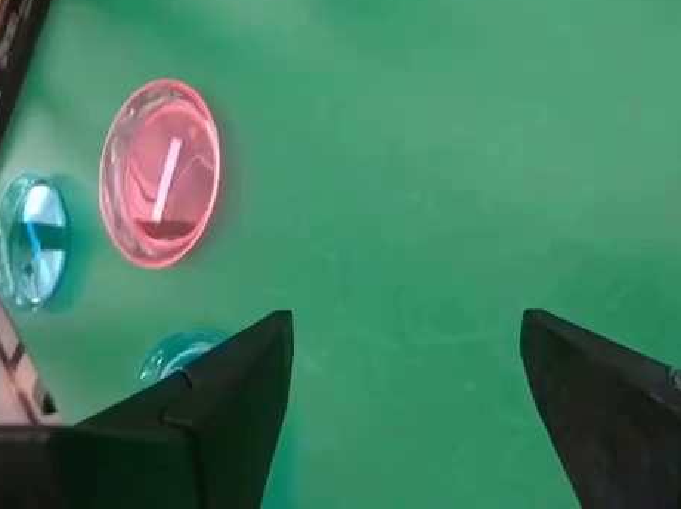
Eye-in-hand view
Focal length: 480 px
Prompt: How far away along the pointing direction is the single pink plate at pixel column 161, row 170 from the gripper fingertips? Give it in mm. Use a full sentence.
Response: The approach-axis offset between the TCP and the single pink plate at pixel column 161, row 170 is 318 millimeters.

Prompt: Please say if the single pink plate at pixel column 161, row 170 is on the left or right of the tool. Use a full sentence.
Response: To reach the single pink plate at pixel column 161, row 170, the hand has to go left.

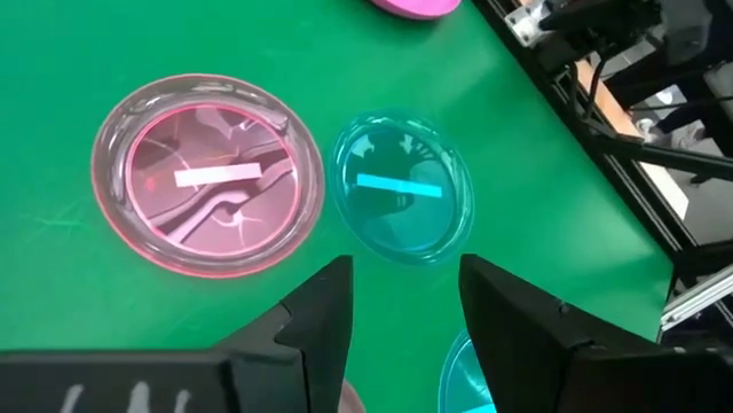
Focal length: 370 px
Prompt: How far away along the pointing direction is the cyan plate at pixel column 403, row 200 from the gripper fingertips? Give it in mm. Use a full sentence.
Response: The approach-axis offset between the TCP and the cyan plate at pixel column 403, row 200 is 237 millimeters.

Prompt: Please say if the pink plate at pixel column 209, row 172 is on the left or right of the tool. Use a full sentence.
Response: To reach the pink plate at pixel column 209, row 172, the hand has to go left.

